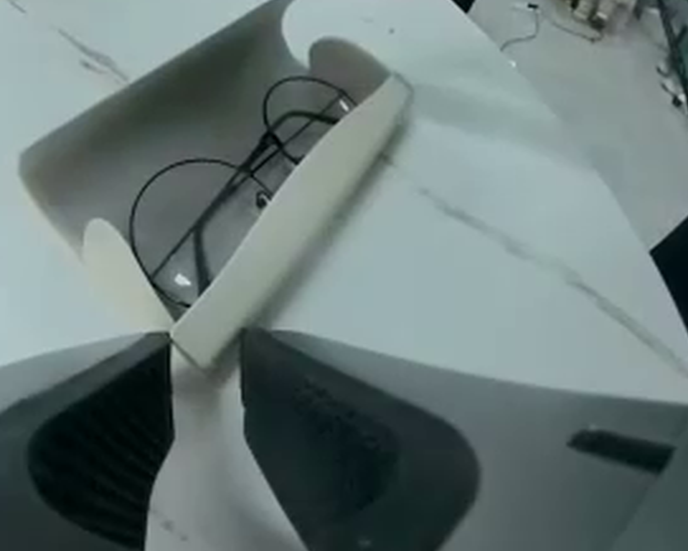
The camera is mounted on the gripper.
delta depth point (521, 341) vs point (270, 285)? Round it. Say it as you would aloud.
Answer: One inch.
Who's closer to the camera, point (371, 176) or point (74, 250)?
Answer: Point (74, 250).
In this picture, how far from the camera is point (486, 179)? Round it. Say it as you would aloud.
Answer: Seven inches.
